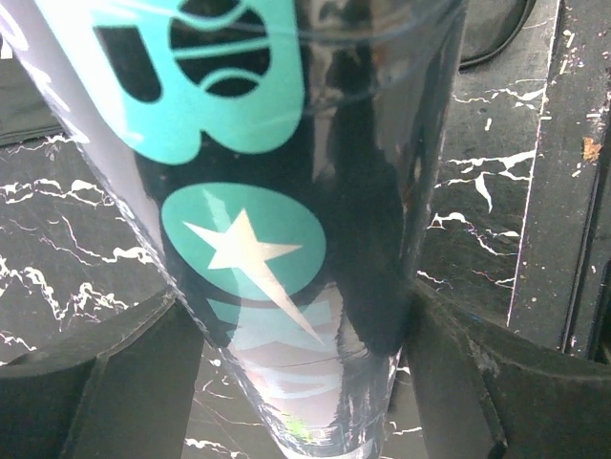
Using depth, how far is the spot at pixel x=192, y=283 from the spot at pixel x=33, y=131 (millimeters)? Digits only.
Answer: 385
Looking at this photo, what's the depth of the spot at pixel x=124, y=286 (millimeters)? Digits only.
Answer: 380
What's the depth to the spot at pixel x=24, y=236 (millimeters)? Digits only.
Answer: 422
